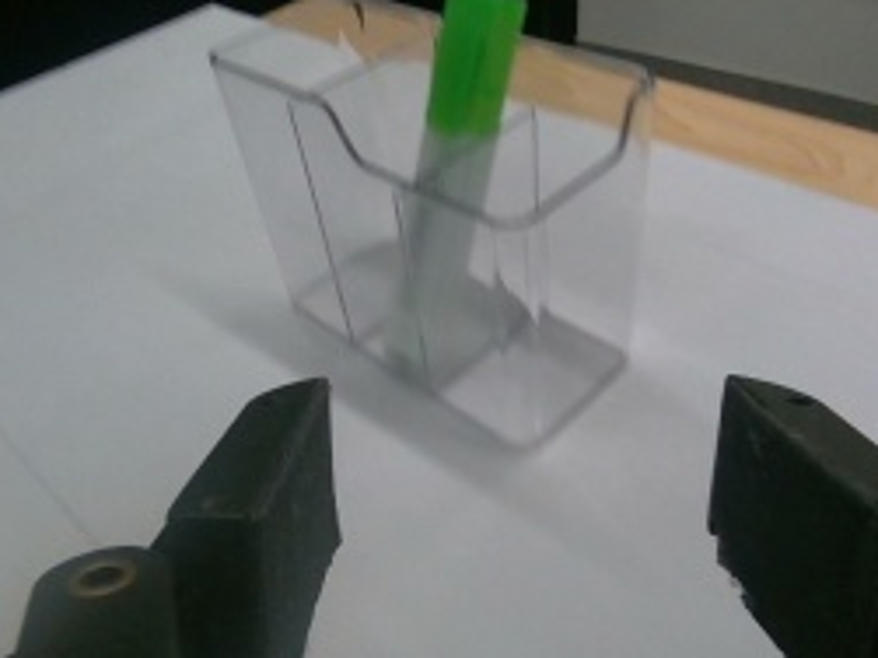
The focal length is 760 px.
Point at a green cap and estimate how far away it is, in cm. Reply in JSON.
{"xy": [480, 12], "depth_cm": 21.1}
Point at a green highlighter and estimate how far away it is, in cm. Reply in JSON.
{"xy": [439, 327], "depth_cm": 23.0}
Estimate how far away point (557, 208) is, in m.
0.185
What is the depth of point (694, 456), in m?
0.235
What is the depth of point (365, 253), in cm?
23.5
